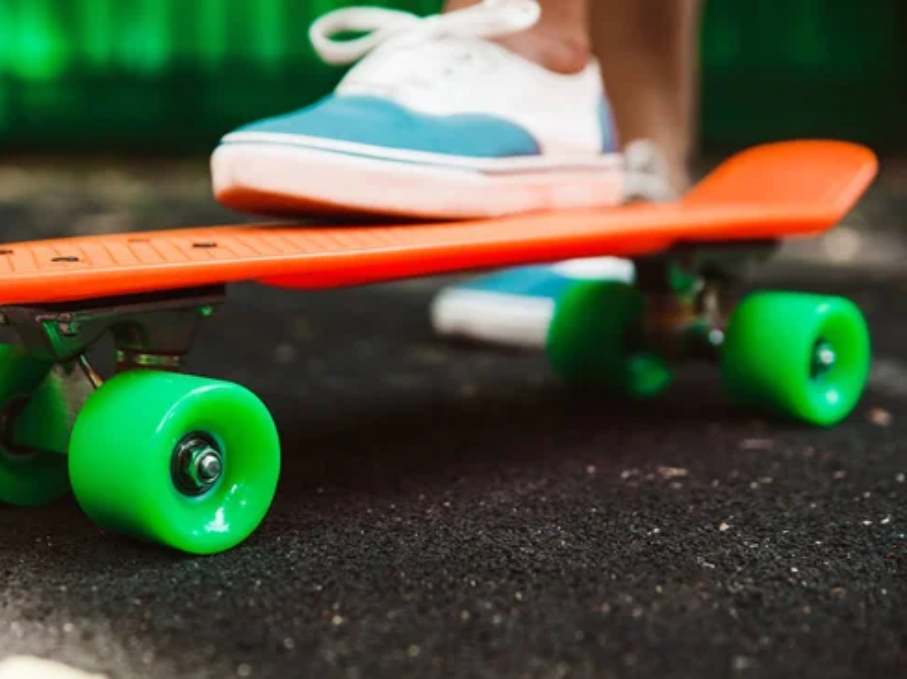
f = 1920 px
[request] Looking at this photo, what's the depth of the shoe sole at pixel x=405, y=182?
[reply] Roughly 77.0 cm.
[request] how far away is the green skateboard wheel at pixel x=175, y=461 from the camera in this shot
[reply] Depth: 66.9 cm.
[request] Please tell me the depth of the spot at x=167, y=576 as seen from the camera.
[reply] Around 65.6 cm.
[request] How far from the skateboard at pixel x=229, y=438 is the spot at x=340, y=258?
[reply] Around 8.1 cm, point to point.
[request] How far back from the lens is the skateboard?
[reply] It's roughly 68.5 cm from the lens.
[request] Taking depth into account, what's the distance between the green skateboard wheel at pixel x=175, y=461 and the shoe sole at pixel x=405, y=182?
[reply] I get 16.9 cm.
